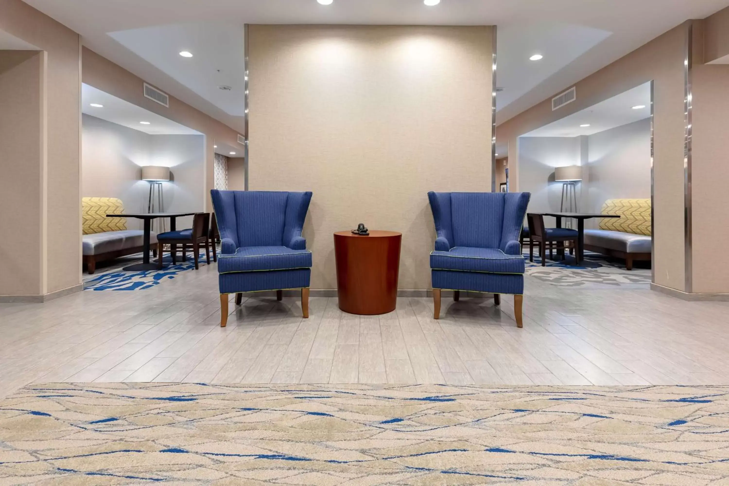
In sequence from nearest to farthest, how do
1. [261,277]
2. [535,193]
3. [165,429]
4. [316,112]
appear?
1. [165,429]
2. [261,277]
3. [316,112]
4. [535,193]

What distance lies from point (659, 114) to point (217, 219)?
4.77 meters

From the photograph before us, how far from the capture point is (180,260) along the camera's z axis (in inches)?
288

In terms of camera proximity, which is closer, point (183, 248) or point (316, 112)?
point (316, 112)

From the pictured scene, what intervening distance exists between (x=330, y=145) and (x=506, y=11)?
7.02 feet

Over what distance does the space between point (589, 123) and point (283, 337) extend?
758 centimetres

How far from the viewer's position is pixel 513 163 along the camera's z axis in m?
9.36

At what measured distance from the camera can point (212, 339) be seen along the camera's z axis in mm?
2953

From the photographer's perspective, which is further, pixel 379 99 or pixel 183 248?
pixel 183 248

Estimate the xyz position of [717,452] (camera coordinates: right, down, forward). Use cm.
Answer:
(129, 77, 153)

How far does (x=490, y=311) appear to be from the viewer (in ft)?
12.6

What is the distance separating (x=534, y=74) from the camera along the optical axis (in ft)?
20.1

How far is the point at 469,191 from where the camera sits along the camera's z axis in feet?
14.3

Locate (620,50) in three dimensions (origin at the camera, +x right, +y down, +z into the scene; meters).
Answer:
(3.06, -2.30, 4.98)

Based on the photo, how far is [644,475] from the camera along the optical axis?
139 centimetres

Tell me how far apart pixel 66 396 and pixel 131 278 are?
382 centimetres

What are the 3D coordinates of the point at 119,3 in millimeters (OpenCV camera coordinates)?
(-2278, -2226, 3885)

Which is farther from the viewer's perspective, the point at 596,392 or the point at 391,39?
the point at 391,39

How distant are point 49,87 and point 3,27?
0.62m

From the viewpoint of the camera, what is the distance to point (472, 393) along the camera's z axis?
204 cm

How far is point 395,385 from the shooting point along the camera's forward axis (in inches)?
85.0

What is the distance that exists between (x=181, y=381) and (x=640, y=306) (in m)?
4.00

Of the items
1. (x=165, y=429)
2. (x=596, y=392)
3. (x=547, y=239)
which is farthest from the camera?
(x=547, y=239)
